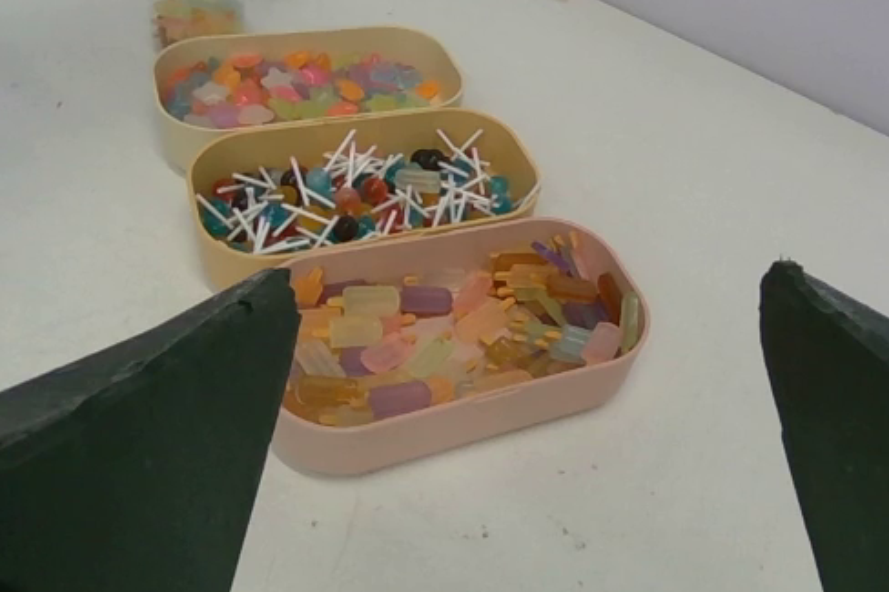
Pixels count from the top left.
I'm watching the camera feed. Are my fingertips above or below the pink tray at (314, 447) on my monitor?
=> above
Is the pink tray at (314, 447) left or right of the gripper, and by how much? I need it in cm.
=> left: 8.9cm
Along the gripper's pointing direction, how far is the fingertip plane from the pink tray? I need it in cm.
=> roughly 4.3cm
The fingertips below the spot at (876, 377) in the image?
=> no
